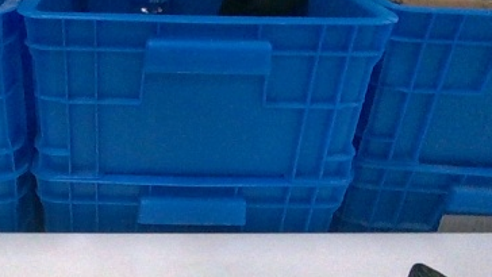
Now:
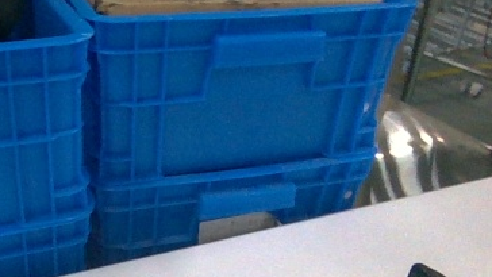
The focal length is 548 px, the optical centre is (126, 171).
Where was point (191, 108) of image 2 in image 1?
[463, 101]
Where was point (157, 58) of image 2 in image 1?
[443, 49]
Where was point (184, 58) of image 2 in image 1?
[470, 52]
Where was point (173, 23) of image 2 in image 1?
[469, 17]
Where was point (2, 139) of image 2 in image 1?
[296, 101]
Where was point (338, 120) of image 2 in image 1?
out of view
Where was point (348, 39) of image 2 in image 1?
out of view
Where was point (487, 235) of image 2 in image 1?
out of view
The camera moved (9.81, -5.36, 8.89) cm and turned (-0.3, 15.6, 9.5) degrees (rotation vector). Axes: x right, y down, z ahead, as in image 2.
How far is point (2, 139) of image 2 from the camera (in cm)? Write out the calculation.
In image 1: (296, 101)
Lens distortion: small
With the camera's turn undone = (296, 101) rotated by (0.3, -15.6, -9.5) degrees = (129, 87)
Disparity in x = 129 - 2 = 127 px
Pixels from centre = 129 - 126 = 3 px
Depth = (focal length * move right - pixels from centre * move ahead) / disparity = (548 * 9.81 - 3 * 8.89) / 127 = (5375.88 - 26.67) / 127 = 5349.21 / 127 = 42.1 cm
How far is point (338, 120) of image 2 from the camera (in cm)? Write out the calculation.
In image 1: out of view, so can't triangulate
Estimated depth ≈ 55.6 cm
